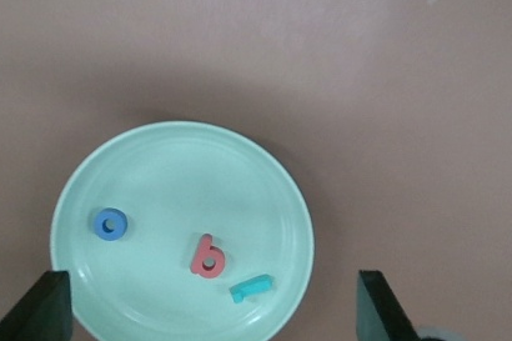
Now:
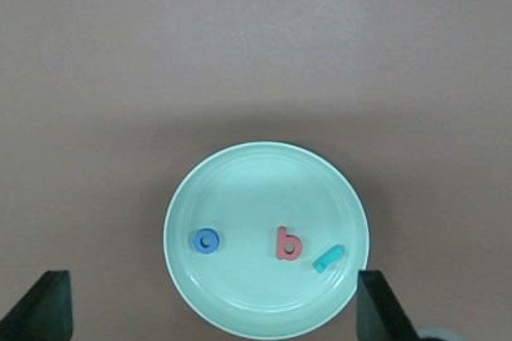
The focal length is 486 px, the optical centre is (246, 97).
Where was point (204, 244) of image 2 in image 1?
[106, 227]
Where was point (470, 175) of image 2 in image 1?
[443, 239]
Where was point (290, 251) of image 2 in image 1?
[208, 266]
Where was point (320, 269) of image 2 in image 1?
[238, 297]
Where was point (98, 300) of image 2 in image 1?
out of view
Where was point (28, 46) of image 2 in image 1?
out of view
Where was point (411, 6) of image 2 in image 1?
[447, 24]
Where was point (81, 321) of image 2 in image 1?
out of view
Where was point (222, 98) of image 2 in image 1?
[187, 57]
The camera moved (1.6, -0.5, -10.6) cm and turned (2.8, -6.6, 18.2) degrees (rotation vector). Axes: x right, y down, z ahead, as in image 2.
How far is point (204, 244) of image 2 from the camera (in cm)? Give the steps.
Match in image 1: (106, 227)
Lens distortion: small
Without the rotation = (106, 227) rotated by (-2.8, 6.6, -18.2) degrees = (213, 278)
Shift in y = 278 - 244 = 34 px
Pixels from centre = 278 - 97 = 181 px
Depth = (focal length · move down - pixels from centre · move ahead) / shift = (486 · (-0.5) - 181 · (-10.6)) / 34 = (-243 - (-1918.6)) / 34 = 1675.6 / 34 = 49.3 cm
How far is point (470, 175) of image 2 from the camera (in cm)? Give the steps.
Match in image 1: (443, 239)
Lens distortion: small
Without the rotation = (443, 239) rotated by (-2.8, 6.6, -18.2) degrees = (556, 191)
Shift in x = 556 - 470 = 86 px
Pixels from centre = 556 - 246 = 310 px
Depth = (focal length · move right - pixels from centre · move ahead) / shift = (486 · 1.6 - 310 · (-10.6)) / 86 = (777.6 - (-3286)) / 86 = 4063.6 / 86 = 47.3 cm
